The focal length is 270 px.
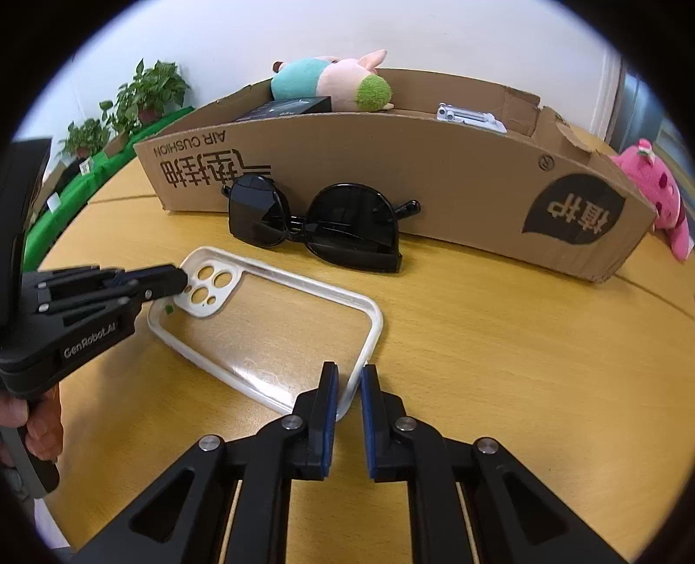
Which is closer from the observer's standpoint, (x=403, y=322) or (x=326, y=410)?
(x=326, y=410)

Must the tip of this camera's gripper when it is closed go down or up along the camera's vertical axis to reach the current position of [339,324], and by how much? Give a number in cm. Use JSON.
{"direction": "up", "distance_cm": 2.3}

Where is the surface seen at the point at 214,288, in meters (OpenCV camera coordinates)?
(-0.093, -0.008, 0.166)

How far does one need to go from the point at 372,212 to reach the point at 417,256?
0.047 m

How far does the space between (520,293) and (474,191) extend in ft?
0.239

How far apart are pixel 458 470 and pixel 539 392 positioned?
88 mm

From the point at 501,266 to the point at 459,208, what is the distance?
5.3 cm

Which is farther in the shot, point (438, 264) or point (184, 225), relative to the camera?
point (184, 225)

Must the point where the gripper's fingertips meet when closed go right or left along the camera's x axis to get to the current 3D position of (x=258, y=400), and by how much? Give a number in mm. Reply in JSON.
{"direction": "left", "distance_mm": 48}

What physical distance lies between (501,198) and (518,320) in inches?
2.90

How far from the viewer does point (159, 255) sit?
0.646 ft

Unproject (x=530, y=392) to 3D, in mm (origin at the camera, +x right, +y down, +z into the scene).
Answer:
(98, 50, 114)

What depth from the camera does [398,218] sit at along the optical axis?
15.9 cm

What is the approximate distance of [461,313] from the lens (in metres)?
0.145

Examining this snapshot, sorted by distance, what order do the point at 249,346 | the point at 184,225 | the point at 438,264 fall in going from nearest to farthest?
1. the point at 249,346
2. the point at 438,264
3. the point at 184,225

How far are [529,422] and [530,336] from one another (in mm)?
52

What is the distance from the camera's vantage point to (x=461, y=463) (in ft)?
0.208

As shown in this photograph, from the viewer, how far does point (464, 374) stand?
12.5cm

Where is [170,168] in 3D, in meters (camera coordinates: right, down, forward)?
(-0.162, -0.119, 0.179)

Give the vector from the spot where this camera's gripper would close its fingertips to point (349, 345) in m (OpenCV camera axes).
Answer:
(-0.001, -0.013, 0.010)

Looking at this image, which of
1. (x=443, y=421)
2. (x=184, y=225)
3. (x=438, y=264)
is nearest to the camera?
(x=443, y=421)

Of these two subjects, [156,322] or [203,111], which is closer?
[156,322]

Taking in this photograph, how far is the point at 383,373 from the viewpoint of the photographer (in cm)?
13.0

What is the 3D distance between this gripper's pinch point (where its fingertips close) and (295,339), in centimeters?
3.7

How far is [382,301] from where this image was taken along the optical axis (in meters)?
0.154

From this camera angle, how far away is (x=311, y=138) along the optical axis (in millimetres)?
136

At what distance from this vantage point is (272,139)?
14.2 cm
